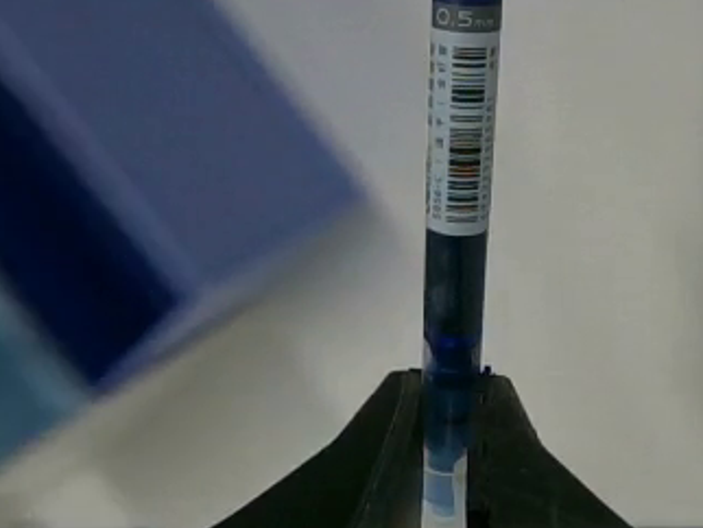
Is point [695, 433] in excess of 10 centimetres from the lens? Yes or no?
Yes.
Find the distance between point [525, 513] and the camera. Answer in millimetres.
84 millimetres.
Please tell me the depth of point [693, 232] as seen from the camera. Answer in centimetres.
23.5 centimetres.
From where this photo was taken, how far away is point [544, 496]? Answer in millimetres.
88 millimetres.
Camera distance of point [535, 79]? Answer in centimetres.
24.8 centimetres.
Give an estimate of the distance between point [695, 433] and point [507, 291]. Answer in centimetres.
7.7 centimetres.
